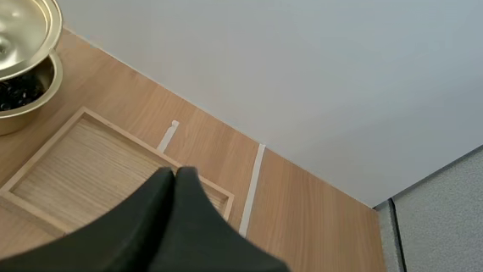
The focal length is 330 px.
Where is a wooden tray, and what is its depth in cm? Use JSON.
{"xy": [91, 164], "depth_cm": 43.7}
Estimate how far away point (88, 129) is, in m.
0.469
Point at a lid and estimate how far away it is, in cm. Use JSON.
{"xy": [20, 37], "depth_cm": 36.7}
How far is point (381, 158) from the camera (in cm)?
56.5
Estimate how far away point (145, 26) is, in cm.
54.3
